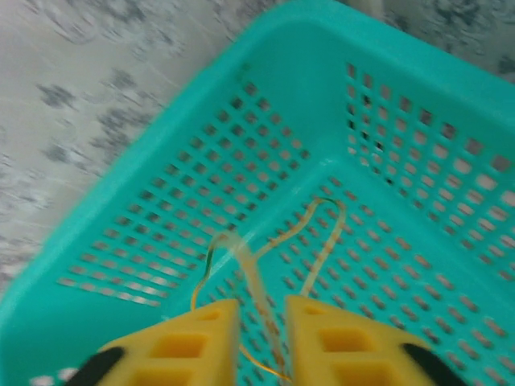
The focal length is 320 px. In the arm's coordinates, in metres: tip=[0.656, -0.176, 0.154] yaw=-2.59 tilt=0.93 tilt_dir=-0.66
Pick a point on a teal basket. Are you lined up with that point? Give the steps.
Teal basket: pixel (326, 104)
Where the gripper would land, going straight down: (348, 319)
Offset right in the picture ≈ 0.015 m (measured parallel to the ground, though from here the point appears left of the landing spot)
Offset up in the picture ≈ 0.114 m
Picture right, in the arm's axes = (cos(yaw), sin(yaw)) = (cos(-2.59), sin(-2.59)) = (-0.852, -0.524)
Picture up, in the arm's axes = (-sin(yaw), cos(yaw)) = (0.524, -0.852)
Move = offset right * picture right + offset up * picture up = 0.015 * (-0.852, -0.524) + 0.114 * (0.524, -0.852) = (0.047, -0.105) m
New position = tip + move = (0.656, -0.176) + (0.047, -0.105) = (0.703, -0.281) m
Distance to move = sqrt(0.047^2 + (-0.105)^2) = 0.115 m
Lined up (within 0.02 m)? 0.115 >= 0.02, so no
